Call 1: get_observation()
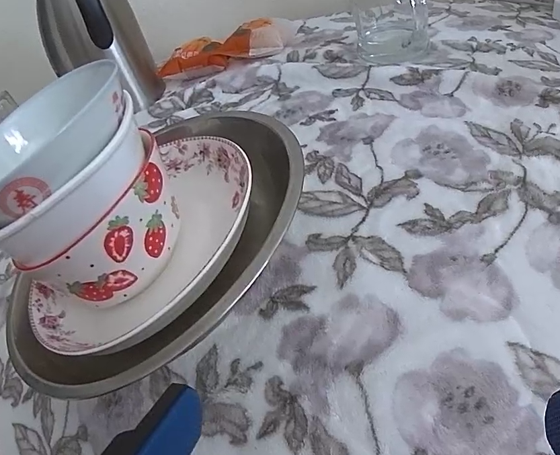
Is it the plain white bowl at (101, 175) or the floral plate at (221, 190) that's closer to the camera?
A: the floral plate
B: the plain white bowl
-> B
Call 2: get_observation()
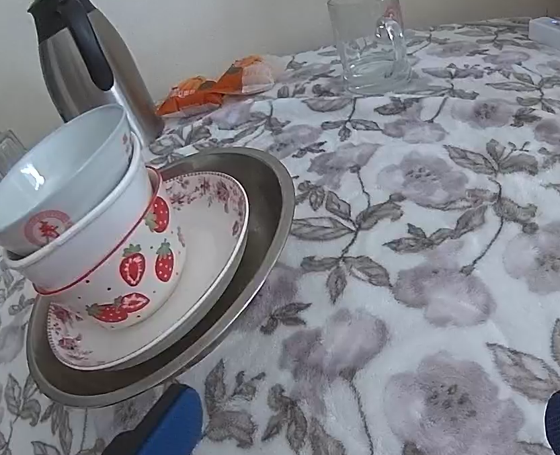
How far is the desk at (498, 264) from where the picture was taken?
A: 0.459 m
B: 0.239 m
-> B
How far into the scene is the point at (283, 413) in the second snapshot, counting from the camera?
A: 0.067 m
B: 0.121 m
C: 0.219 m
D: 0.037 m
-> C
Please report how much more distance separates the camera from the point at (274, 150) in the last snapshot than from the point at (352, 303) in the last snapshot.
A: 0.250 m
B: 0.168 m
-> B
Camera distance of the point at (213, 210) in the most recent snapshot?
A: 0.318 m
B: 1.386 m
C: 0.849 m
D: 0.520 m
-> A
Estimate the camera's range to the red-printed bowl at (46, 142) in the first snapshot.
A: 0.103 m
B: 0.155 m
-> B
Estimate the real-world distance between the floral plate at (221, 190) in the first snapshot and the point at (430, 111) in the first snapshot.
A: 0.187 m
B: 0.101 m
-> A
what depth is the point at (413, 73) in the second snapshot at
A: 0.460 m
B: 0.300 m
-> A
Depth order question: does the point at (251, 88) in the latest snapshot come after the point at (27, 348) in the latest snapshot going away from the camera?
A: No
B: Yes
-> B
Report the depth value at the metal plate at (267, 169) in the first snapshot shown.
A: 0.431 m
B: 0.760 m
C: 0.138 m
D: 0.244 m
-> D
